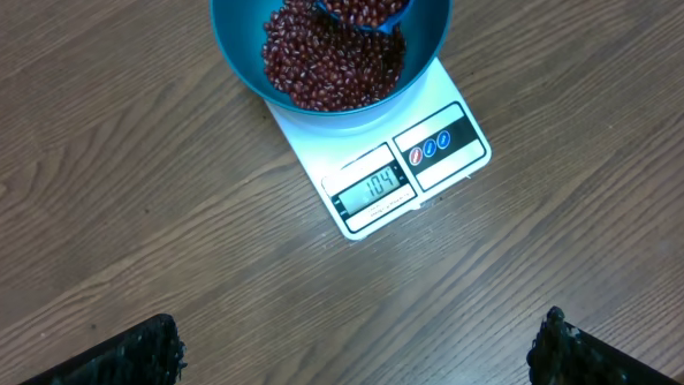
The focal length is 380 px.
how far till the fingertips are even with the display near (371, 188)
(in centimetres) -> I'd say 23.3 cm.
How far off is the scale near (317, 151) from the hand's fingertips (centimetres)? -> The scale near (317, 151) is 25.3 cm away.
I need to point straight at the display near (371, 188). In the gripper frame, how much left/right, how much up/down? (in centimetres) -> Move the gripper 0.7 cm right and 6.2 cm down.
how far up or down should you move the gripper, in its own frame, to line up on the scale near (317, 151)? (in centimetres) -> The up/down move of the end effector in its own frame that lines it up with the scale near (317, 151) is 3.2 cm down.
